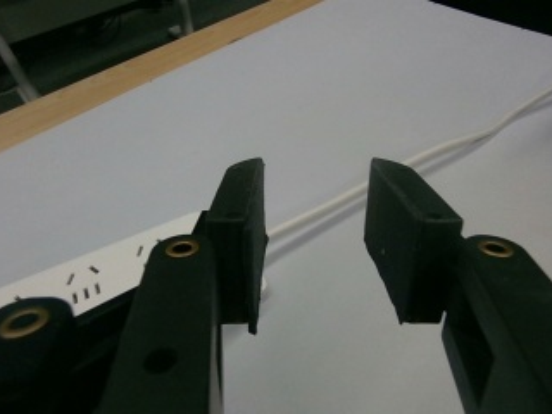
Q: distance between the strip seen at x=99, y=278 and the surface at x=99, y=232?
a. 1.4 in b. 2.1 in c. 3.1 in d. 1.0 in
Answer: c.
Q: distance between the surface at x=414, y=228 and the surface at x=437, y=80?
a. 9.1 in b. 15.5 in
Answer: b.
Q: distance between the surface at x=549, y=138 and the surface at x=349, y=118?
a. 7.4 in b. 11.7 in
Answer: a.
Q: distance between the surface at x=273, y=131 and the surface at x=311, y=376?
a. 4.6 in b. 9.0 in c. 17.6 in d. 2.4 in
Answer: b.
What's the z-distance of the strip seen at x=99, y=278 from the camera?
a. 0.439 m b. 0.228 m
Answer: b.
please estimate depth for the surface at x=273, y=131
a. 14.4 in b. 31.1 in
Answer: a.
